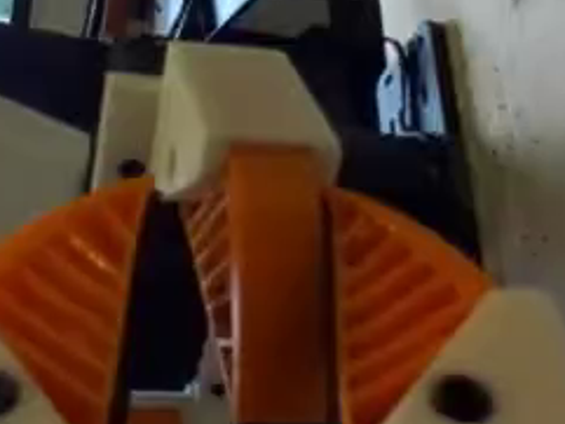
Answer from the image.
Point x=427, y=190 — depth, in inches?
About 17.7 inches.

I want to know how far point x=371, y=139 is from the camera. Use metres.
The depth is 0.448 metres.

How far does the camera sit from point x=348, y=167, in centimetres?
I'd estimate 43.6 centimetres.

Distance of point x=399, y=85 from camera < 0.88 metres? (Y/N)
Y.

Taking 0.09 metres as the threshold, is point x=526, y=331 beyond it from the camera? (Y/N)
Y.

